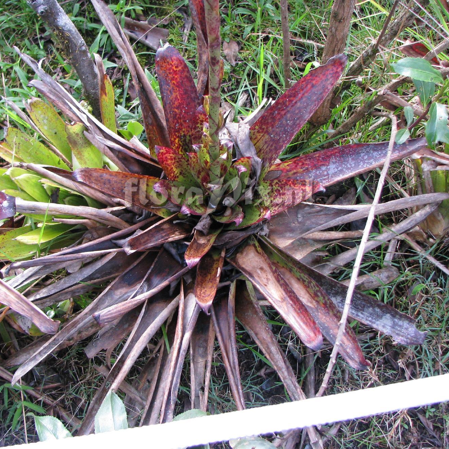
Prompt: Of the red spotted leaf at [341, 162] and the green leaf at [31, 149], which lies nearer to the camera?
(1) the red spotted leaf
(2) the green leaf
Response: (1) the red spotted leaf

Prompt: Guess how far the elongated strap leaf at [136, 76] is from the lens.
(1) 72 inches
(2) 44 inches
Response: (2) 44 inches

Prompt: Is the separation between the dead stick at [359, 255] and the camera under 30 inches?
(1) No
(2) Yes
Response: (1) No

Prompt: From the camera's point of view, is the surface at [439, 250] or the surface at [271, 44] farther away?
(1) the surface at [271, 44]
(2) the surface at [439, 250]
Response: (1) the surface at [271, 44]

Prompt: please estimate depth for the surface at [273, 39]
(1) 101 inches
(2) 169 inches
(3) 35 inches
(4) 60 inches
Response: (4) 60 inches

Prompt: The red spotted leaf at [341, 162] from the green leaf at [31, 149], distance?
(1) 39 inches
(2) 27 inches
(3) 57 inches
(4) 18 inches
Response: (2) 27 inches

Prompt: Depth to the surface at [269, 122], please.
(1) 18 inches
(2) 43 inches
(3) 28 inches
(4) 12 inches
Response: (2) 43 inches

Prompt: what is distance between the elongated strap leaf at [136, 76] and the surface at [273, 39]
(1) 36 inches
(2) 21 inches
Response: (2) 21 inches

